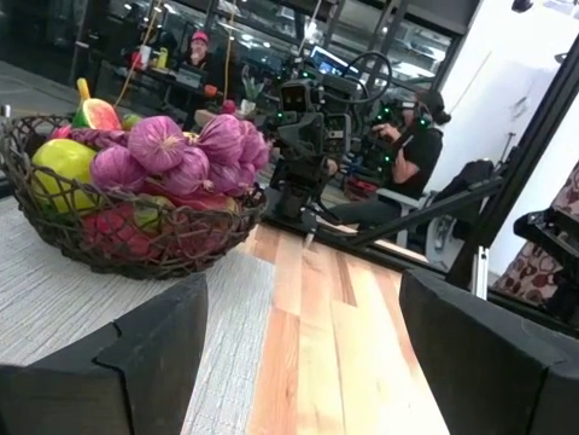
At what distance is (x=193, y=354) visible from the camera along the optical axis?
9.1 centimetres

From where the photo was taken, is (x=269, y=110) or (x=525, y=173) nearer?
(x=269, y=110)

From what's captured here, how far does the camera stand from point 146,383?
6.5cm

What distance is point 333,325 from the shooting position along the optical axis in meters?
0.50

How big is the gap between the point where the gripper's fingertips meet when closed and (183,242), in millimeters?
294

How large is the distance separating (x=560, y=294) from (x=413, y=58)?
4080 millimetres

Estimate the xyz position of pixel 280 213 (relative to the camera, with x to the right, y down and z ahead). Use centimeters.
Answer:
(-1.9, -0.8, 77.7)

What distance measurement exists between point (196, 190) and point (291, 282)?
24.1 centimetres

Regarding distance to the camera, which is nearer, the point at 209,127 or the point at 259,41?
the point at 209,127

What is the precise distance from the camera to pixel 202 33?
3.99 meters

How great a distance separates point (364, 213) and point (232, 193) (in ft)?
7.53

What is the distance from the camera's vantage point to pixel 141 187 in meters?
0.36

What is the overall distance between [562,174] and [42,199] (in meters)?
4.16

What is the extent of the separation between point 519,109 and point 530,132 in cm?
427.2

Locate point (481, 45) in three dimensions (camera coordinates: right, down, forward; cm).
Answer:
(203.2, -182.2, 424.2)

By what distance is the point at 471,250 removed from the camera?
31.36 inches

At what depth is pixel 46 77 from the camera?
4.59 m

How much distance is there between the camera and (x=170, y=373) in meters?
0.08

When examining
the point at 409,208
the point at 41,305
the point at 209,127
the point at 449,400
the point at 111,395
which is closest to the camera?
the point at 111,395

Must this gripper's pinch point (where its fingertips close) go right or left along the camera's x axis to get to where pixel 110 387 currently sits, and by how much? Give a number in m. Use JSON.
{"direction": "left", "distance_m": 0.029}

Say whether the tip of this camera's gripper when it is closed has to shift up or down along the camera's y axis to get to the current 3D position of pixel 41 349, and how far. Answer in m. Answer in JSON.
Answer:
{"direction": "down", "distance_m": 0.081}

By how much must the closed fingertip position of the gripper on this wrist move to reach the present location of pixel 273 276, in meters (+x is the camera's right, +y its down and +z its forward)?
(-0.028, 0.065, 0.457)

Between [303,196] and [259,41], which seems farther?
[259,41]

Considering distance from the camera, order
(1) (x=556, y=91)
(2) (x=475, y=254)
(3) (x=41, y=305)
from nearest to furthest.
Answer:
(3) (x=41, y=305) < (1) (x=556, y=91) < (2) (x=475, y=254)

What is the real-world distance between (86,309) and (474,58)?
482.7 centimetres

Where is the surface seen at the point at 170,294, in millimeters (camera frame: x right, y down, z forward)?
(-27, 18, 88)

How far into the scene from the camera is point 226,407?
12.14 inches
